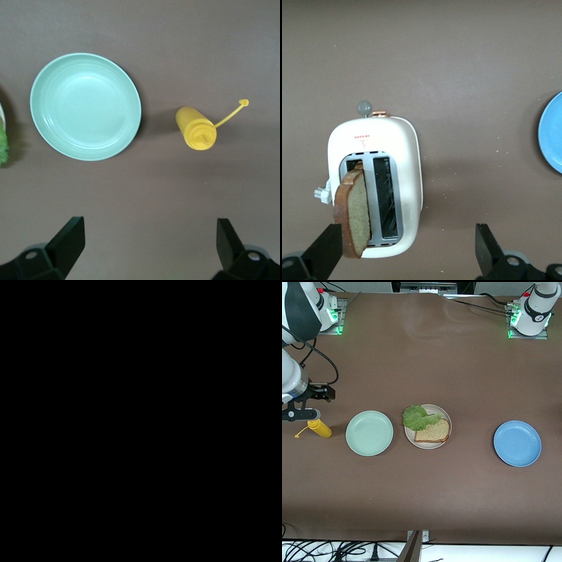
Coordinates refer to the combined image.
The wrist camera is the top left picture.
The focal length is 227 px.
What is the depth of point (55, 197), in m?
0.488
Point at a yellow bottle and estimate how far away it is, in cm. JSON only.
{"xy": [196, 127], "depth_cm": 31.5}
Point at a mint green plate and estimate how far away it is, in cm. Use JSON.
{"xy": [85, 106], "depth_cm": 43.3}
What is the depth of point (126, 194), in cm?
50.1
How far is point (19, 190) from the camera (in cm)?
47.7
